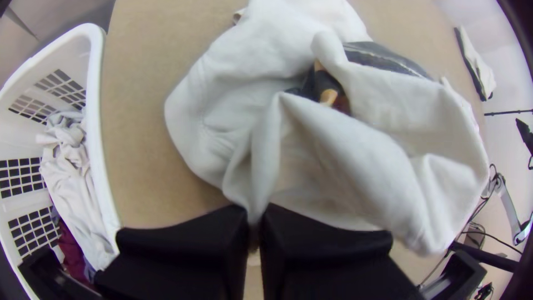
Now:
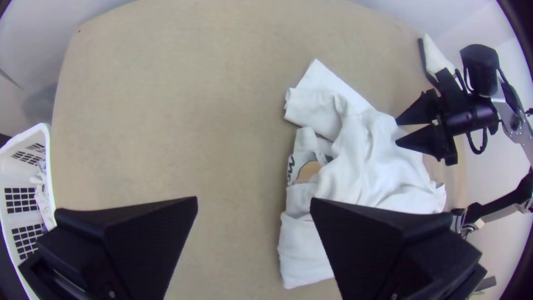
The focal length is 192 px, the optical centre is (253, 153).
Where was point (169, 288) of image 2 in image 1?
hidden
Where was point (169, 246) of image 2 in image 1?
on the gripper
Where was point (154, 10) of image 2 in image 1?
out of view
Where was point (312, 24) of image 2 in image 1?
out of view
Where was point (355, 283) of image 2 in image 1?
on the gripper
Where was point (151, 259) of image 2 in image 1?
on the gripper
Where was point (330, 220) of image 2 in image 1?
on the gripper
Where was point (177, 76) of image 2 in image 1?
out of view
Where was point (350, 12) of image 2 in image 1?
out of view
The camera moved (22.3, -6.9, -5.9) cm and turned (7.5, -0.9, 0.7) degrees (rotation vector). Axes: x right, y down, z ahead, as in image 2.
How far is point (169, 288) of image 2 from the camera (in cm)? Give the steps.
In image 1: hidden, so can't triangulate
Depth: about 20.9 cm
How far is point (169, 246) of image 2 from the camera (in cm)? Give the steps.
In image 1: it moves with the camera, so can't triangulate
Depth: about 7.2 cm
